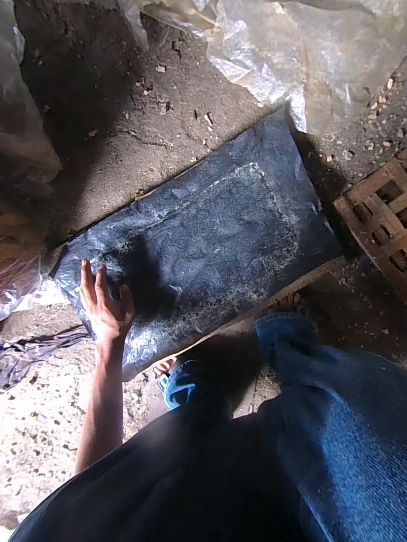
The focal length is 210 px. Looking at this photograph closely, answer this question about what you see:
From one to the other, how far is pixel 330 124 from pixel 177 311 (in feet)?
1.647

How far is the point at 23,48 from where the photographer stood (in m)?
0.362

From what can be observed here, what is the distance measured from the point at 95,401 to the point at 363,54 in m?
0.784

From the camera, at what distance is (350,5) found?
1.213ft

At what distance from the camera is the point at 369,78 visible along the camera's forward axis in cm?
39.7

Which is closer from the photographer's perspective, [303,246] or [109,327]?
[109,327]

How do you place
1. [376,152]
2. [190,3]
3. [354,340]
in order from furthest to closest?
[354,340] → [376,152] → [190,3]

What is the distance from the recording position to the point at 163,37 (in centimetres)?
39.6

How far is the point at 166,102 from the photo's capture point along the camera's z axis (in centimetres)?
42.0

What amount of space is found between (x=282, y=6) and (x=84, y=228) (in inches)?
20.55

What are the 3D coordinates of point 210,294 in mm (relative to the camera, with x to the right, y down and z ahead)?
(16, 51, 475)

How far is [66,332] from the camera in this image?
508 mm

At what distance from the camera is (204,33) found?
1.267 ft

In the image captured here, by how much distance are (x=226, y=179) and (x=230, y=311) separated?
0.284m

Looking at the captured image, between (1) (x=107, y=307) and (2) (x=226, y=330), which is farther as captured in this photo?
(2) (x=226, y=330)

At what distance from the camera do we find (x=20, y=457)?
0.573 metres

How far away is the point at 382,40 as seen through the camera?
0.365 metres

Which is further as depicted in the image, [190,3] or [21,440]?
[21,440]

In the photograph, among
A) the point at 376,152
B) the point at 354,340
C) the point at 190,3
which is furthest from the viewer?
the point at 354,340

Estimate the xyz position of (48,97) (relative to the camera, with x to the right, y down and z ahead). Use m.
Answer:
(-0.290, -0.325, 0.392)

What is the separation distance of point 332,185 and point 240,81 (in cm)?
28.4

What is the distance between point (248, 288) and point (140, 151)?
366 mm

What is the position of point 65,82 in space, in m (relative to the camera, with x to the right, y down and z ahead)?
(-0.261, -0.355, 0.395)
